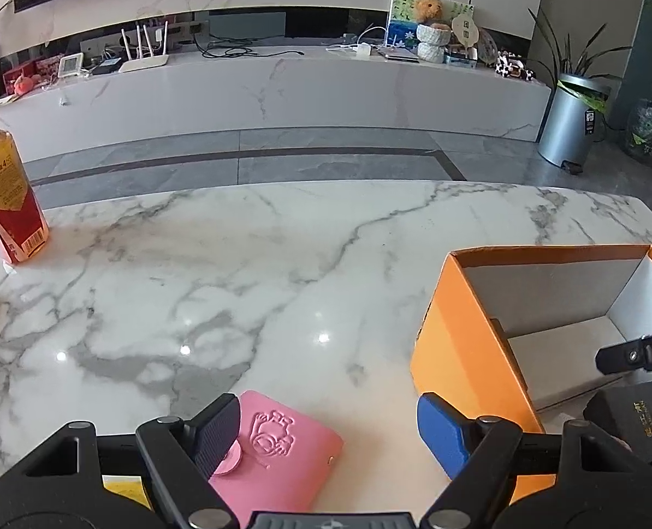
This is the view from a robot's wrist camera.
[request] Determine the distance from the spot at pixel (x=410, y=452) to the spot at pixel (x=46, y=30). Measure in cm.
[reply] Best guess: 205.4 centimeters.
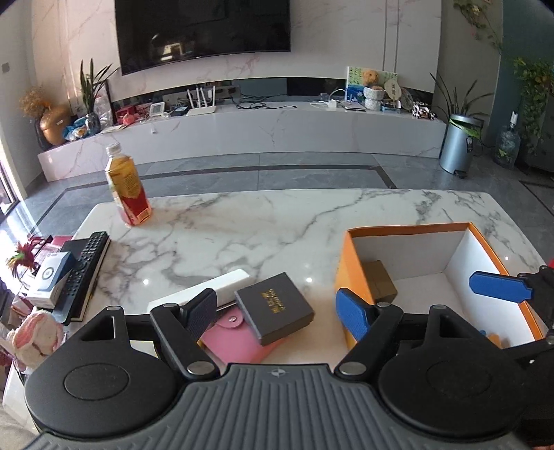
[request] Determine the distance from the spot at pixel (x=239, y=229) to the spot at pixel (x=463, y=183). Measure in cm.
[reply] Best guess: 168.3 centimeters.
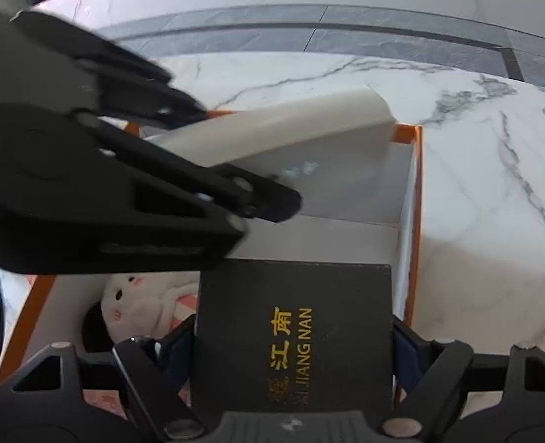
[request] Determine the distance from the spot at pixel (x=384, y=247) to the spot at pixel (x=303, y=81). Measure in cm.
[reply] Best guess: 26.1 centimeters.
